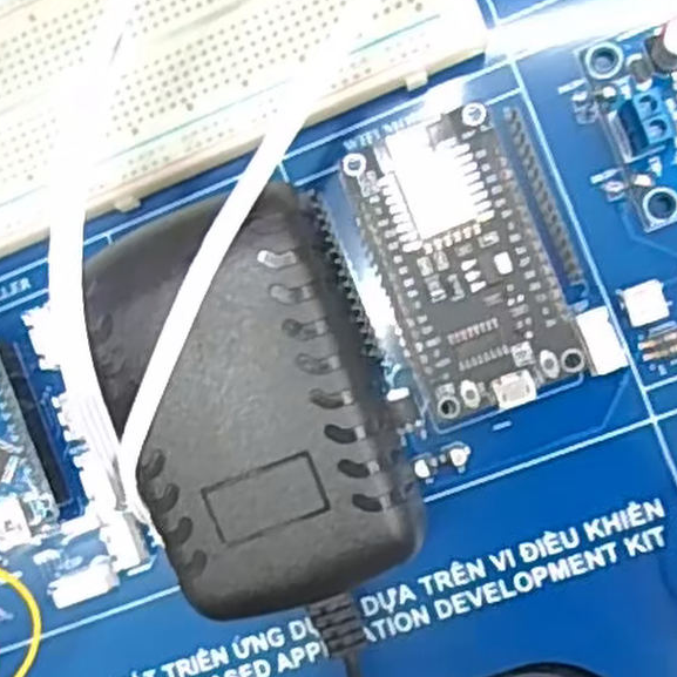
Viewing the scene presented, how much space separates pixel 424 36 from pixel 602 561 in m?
0.114

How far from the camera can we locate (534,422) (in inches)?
7.82

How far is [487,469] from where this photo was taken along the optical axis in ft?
0.652

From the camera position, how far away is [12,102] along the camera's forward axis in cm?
20.0

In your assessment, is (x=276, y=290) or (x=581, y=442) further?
(x=581, y=442)

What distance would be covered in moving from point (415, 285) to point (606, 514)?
0.062 meters

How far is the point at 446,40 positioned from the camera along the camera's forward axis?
0.642 feet

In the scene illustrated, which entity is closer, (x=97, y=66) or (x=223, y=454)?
(x=223, y=454)

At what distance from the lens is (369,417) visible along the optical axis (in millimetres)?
171

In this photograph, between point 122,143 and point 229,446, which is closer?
point 229,446

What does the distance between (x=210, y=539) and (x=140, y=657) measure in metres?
0.053

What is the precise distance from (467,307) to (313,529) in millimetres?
54

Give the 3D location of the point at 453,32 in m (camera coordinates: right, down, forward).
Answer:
(0.023, -0.062, 0.196)

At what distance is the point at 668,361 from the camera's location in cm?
19.5

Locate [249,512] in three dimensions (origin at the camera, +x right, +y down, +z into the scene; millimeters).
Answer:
(-16, 32, 168)

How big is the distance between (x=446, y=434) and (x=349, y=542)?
4.1cm

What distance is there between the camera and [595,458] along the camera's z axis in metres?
0.197

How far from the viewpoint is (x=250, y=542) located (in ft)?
0.553

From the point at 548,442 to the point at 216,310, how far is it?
78 millimetres

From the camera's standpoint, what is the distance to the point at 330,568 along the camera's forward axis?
169 mm

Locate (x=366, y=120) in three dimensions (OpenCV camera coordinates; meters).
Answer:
(0.006, -0.046, 0.203)
